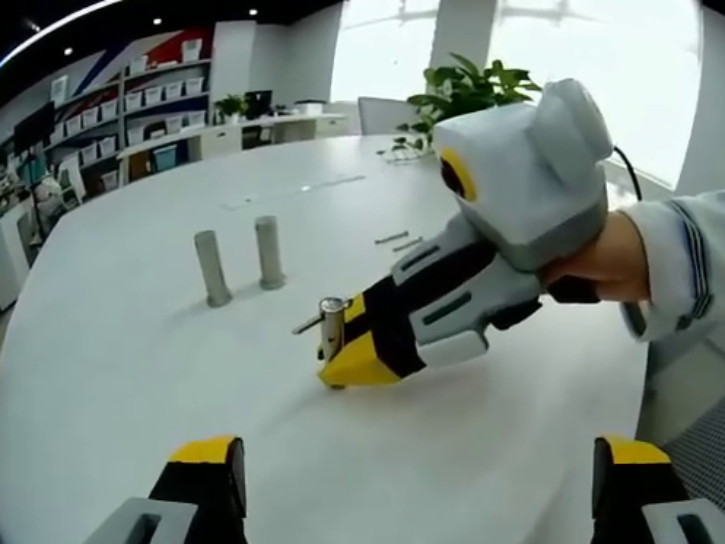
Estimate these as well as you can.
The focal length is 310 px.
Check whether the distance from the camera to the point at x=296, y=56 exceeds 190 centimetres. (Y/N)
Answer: Y
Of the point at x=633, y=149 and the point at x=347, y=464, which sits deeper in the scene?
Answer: the point at x=633, y=149
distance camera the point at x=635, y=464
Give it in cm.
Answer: 5.1 centimetres
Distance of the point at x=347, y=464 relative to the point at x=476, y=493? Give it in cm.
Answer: 7.2 centimetres
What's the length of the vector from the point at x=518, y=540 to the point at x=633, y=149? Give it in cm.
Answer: 248.7 centimetres
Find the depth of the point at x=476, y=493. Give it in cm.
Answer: 12.4 centimetres
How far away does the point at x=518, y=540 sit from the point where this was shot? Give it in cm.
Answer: 9.6 centimetres
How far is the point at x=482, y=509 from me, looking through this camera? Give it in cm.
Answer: 11.5 centimetres
